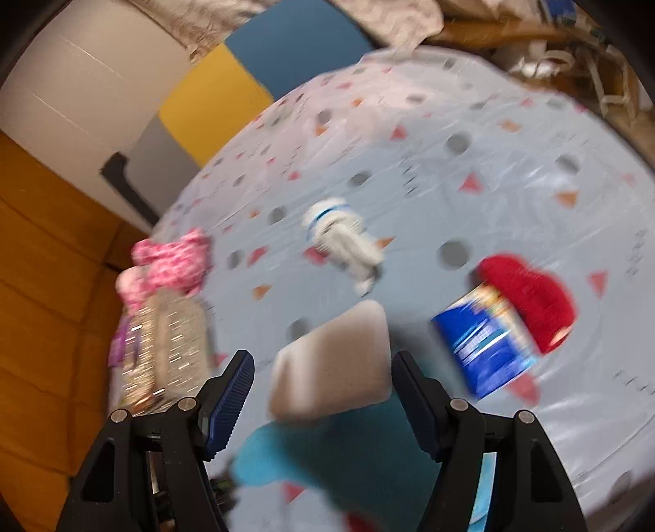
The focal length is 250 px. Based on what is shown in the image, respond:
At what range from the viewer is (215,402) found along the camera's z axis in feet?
0.239

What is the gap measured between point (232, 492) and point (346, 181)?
0.421 metres

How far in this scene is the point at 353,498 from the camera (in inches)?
6.08

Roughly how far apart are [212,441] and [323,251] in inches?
9.92

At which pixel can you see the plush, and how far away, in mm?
[327,458], 185 mm

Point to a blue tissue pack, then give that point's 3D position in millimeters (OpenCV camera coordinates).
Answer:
(483,348), at (106, 41, 138)

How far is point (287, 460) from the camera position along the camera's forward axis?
0.664 ft

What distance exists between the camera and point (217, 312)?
36.1 cm

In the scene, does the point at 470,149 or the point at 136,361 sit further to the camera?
the point at 136,361

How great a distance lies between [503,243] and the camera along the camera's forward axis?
179 mm

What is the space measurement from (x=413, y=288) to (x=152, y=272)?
0.402 metres

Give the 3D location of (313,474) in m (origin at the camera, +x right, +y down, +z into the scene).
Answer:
(-0.008, 0.171, 0.183)

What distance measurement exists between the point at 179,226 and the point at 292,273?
0.521m

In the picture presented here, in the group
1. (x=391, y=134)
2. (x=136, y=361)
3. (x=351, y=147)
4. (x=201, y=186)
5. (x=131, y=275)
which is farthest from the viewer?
(x=201, y=186)

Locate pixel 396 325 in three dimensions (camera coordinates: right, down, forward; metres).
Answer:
(0.065, 0.034, 0.211)

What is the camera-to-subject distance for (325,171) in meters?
0.348

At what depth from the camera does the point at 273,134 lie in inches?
19.62

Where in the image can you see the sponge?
[331,361]

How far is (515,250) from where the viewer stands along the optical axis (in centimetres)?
17.1

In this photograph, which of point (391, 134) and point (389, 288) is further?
point (391, 134)
